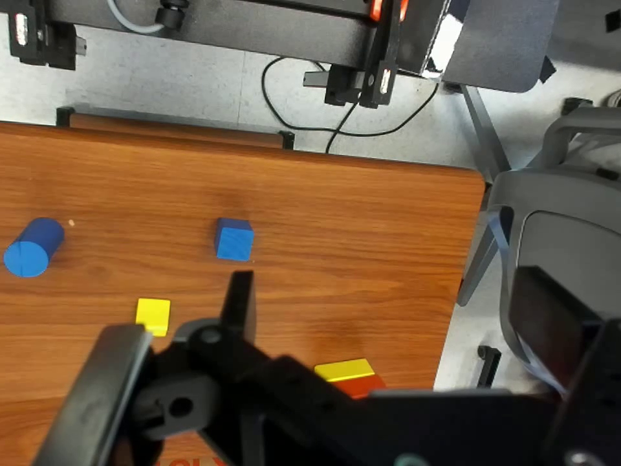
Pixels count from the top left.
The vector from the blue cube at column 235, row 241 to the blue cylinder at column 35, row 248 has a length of 15.5 centimeters.
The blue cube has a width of 3.3 centimeters.
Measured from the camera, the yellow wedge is 45.6 centimeters away.
